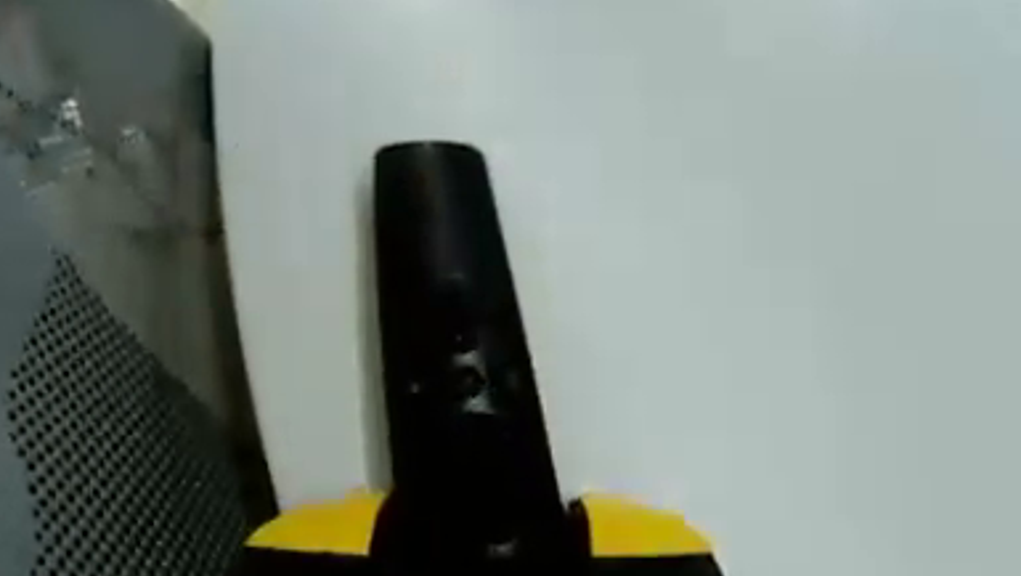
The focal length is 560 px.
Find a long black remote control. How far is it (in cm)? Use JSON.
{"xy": [481, 526], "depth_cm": 9.8}
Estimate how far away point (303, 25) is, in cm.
25.3
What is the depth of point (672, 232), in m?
0.18
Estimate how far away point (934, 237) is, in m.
0.17
